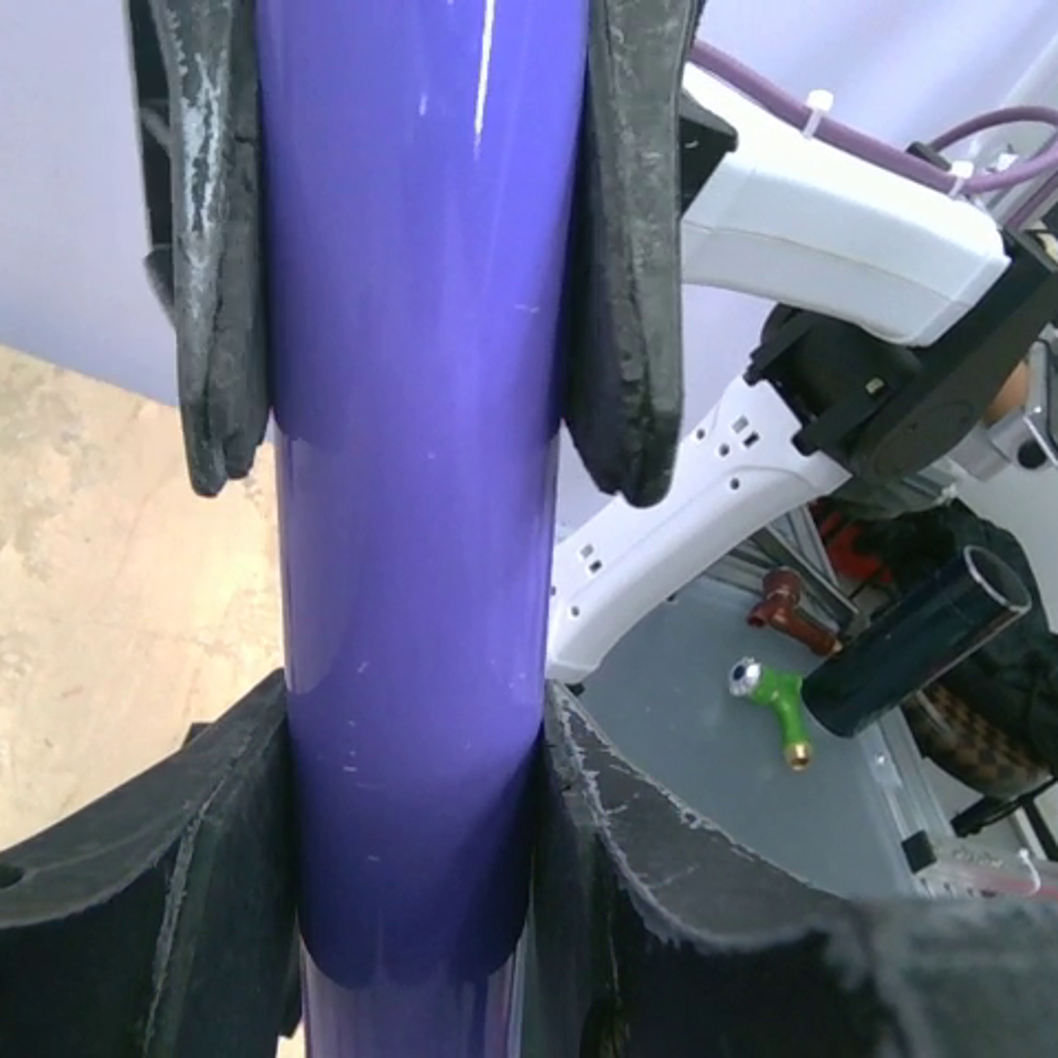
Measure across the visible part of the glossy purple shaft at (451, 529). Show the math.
Physical size ≈ 3.0 cm
Edge pixels: (281, 529), (552, 529)
Size in the image = 552 - 281 = 271 px
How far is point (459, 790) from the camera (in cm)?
11.0
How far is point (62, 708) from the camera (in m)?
0.544
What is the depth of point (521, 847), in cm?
12.0
